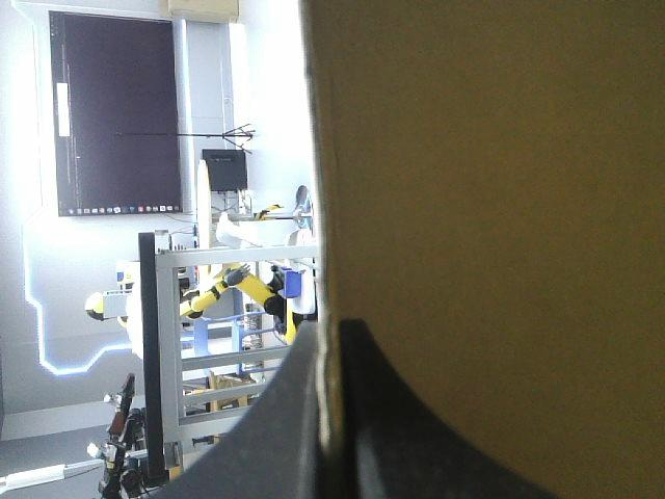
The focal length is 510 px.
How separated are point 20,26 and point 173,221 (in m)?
2.290

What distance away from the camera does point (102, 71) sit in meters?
5.121

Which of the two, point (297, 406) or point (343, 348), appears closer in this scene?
point (297, 406)

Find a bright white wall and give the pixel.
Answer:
(276,126)

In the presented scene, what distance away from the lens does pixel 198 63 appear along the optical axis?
538.9cm

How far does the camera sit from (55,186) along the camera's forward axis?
197.73 inches

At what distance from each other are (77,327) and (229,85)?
289.3 cm

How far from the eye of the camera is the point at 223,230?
2.390 m

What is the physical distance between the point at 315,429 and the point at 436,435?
1.8cm

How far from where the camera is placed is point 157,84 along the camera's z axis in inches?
208.61

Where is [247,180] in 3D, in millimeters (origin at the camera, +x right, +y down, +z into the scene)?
(-867, -464, 5501)

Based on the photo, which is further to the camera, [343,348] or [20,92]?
[20,92]

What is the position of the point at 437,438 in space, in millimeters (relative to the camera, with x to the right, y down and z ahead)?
(15, 30, 72)

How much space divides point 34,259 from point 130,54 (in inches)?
87.22

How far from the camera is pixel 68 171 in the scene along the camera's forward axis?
5024 millimetres

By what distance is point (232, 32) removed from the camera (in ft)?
18.089

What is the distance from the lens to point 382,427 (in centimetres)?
7.4

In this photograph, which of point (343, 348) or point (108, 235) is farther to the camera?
point (108, 235)
